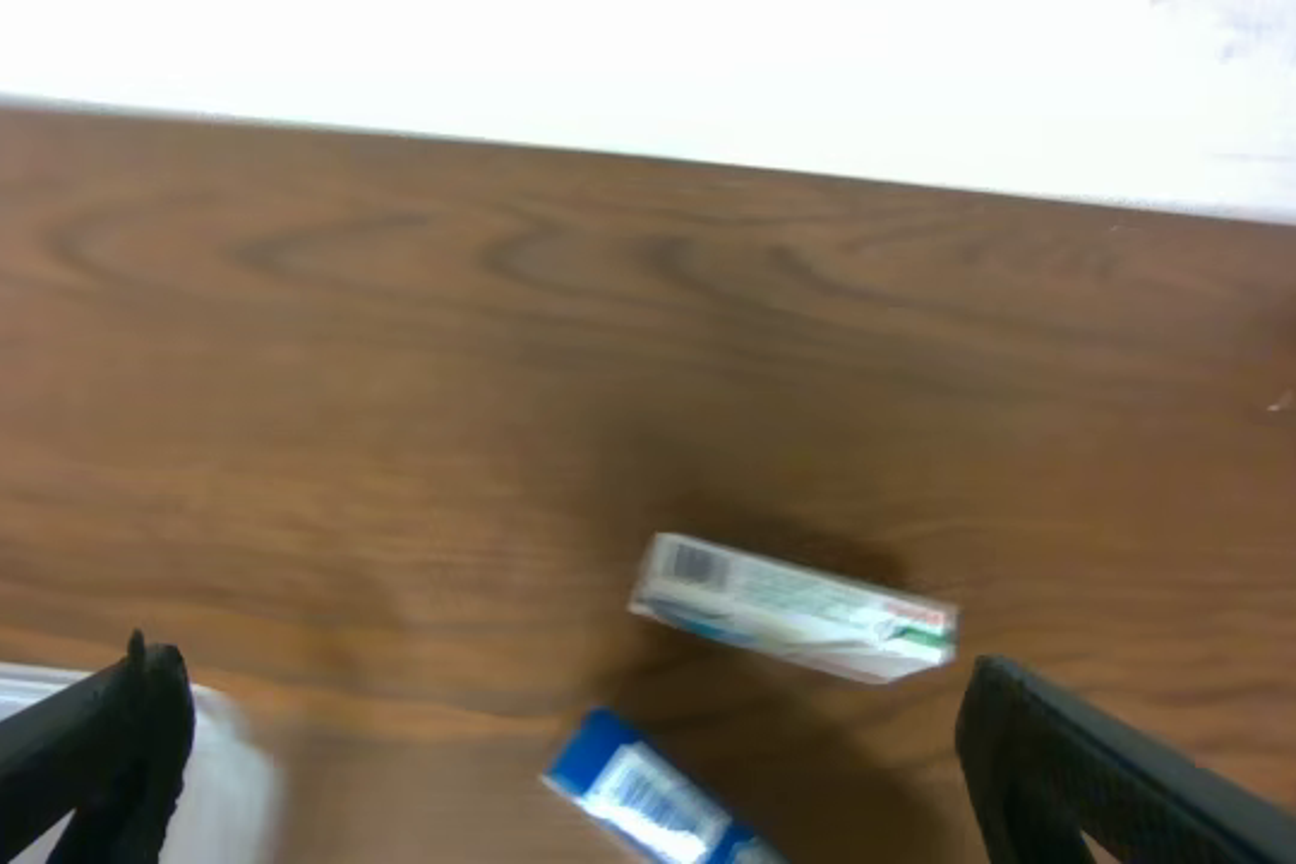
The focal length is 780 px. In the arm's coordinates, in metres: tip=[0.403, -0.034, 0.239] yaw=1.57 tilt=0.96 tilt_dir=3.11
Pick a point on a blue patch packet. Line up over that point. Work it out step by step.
Blue patch packet: at (615, 778)
Going straight down, the gripper lands at: (543, 830)
Offset right in the picture: about 0.019 m
Offset up in the picture: about 0.009 m
Picture right, in the arm's axes = (cos(yaw), sin(yaw)) = (cos(1.57), sin(1.57)) = (0.001, 1.000)
Picture up, in the arm's axes = (-sin(yaw), cos(yaw)) = (-1.000, 0.001)
Move = offset right * picture right + offset up * picture up = 0.019 * (0.001, 1.000) + 0.009 * (-1.000, 0.001) = (-0.009, 0.019) m
Target = tip + move = (0.403, -0.034) + (-0.009, 0.019) = (0.394, -0.015) m
Length of the move = sqrt((-0.009)^2 + 0.019^2) = 0.021 m
Lined up already (within 0.02 m)? 0.021 >= 0.02, so no
